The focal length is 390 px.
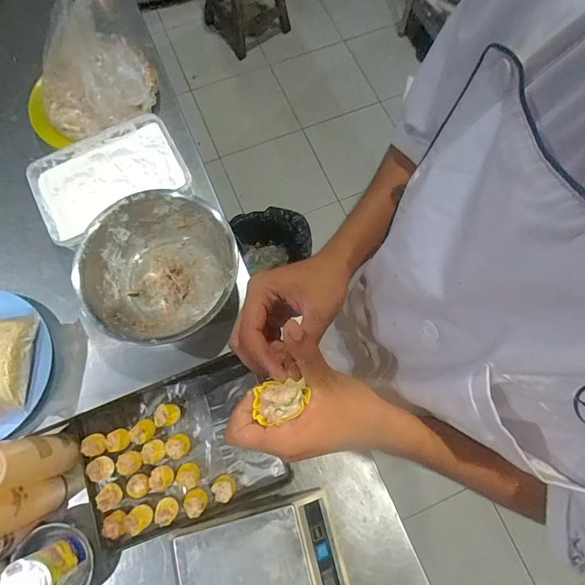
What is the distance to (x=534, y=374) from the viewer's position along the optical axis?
0.250 m

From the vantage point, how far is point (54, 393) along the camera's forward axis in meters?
0.588

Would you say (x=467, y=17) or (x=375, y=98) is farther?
(x=375, y=98)

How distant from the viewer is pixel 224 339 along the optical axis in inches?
24.90

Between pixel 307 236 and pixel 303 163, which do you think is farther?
pixel 303 163

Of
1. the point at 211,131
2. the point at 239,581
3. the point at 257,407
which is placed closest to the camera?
the point at 257,407

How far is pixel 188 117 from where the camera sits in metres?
1.742

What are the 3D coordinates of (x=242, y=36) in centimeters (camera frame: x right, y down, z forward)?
(-26.3, -134.2, 203.5)

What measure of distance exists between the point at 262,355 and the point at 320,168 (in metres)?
1.694

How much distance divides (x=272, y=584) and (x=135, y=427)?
0.310 meters

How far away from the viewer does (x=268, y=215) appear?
129.4 centimetres

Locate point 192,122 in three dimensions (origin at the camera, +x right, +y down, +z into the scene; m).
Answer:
(-0.449, -0.761, 1.746)

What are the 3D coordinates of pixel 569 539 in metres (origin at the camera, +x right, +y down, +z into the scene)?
(0.237, 0.211, 0.333)

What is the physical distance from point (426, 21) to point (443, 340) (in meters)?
2.256

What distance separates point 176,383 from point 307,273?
0.421 m

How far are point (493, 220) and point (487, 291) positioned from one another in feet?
0.159

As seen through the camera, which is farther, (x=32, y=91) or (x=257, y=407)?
(x=32, y=91)

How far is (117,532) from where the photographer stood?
0.601 m

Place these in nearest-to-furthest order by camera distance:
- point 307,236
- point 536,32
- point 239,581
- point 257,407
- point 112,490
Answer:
1. point 536,32
2. point 257,407
3. point 239,581
4. point 112,490
5. point 307,236

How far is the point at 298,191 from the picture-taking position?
1855mm

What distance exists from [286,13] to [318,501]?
87.26 inches

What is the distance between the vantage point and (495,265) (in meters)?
0.234

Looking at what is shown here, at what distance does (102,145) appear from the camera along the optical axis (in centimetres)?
66.3
